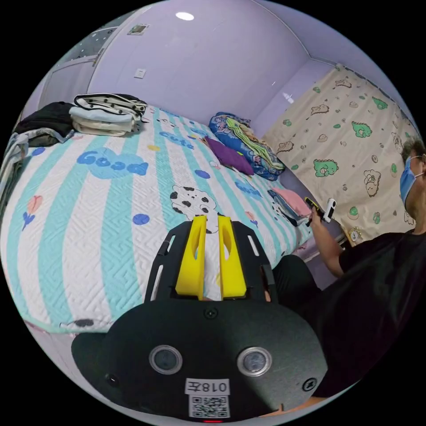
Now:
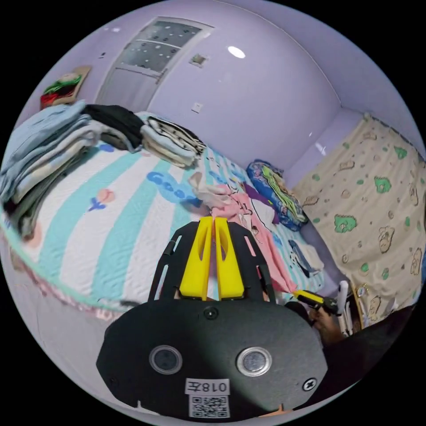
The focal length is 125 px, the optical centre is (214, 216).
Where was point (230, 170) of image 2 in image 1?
[189, 128]
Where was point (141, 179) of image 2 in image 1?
[71, 166]
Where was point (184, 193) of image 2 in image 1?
[124, 163]
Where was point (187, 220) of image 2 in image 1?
[128, 194]
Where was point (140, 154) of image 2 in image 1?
[72, 139]
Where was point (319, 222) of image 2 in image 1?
[298, 168]
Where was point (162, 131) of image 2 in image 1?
[92, 105]
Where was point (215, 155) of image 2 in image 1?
[169, 116]
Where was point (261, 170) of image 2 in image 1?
[225, 122]
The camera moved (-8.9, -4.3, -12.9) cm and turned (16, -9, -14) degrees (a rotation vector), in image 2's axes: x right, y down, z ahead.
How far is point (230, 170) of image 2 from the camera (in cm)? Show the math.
Match in image 1: (189, 128)
Lens distortion: too large to triangulate
Estimated depth ≈ 156.6 cm
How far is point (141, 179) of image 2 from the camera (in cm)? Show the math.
Match in image 1: (71, 166)
Lens distortion: too large to triangulate
Estimated depth ≈ 49.0 cm
